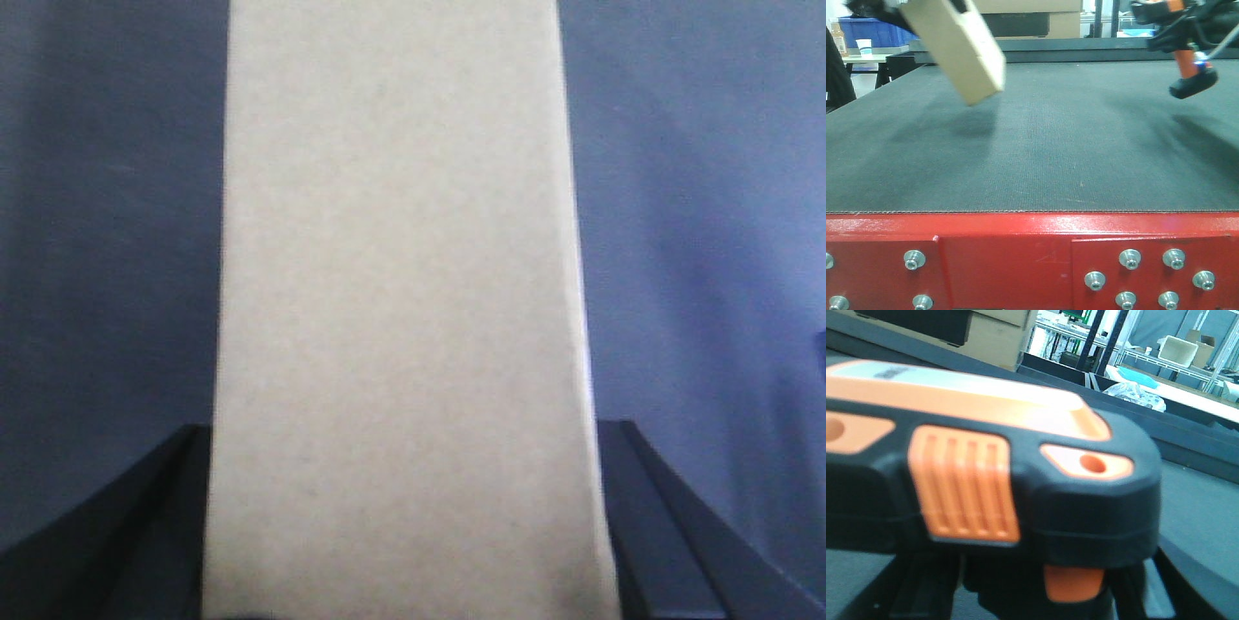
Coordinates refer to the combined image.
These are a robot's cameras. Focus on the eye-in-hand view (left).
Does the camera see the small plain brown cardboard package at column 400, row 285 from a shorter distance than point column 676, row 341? yep
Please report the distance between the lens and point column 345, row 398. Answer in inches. about 3.2 inches
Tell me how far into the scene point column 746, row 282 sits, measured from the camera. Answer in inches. about 19.3 inches
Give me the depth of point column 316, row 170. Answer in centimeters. about 8.9 centimeters
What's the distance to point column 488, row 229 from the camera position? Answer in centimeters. about 8.6 centimeters
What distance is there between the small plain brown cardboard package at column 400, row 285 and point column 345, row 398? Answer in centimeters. about 1.7 centimeters
